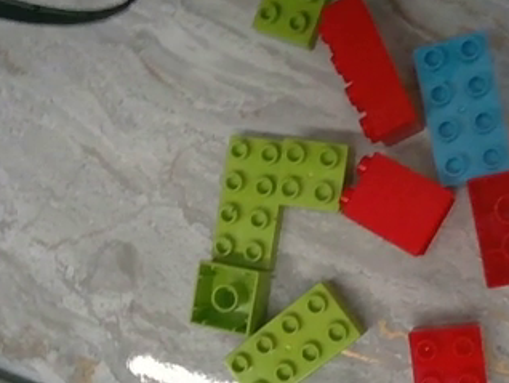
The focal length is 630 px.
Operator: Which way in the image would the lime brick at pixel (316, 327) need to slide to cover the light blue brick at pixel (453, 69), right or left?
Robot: Right.
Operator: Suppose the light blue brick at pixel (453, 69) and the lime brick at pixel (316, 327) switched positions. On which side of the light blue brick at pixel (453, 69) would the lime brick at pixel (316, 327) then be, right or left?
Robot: Right.
